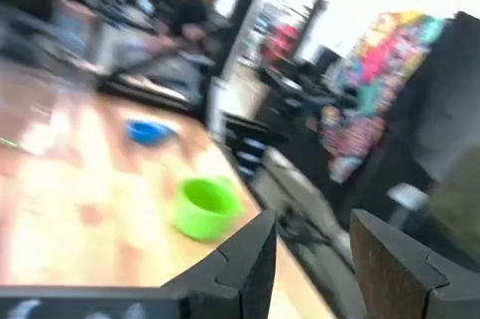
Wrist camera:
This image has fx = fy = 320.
Prompt: Tell me the width of the green cup in the real world. (in meters) Digits only.
Response: 0.081

Prompt: How far is the green cup from me, looking through this camera in meters? Digits only.
Response: 0.374

